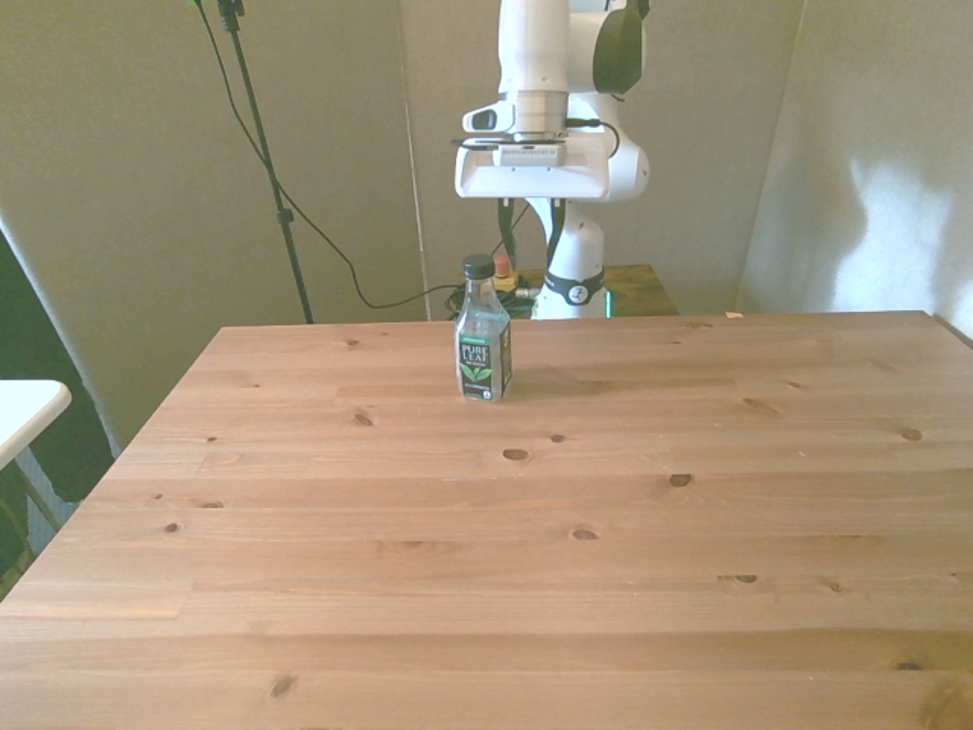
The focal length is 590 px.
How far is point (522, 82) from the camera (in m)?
0.696
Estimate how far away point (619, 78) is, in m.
0.753
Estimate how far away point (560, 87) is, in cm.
70.4
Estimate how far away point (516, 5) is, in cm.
67.1
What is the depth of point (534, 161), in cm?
75.1
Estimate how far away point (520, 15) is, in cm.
67.1
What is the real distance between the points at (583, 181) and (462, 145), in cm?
15.8
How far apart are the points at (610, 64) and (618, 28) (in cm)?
4.0
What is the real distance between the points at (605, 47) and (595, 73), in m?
0.032
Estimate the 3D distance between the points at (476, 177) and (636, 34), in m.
0.260
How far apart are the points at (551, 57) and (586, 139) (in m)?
0.101
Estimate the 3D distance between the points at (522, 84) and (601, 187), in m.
0.156
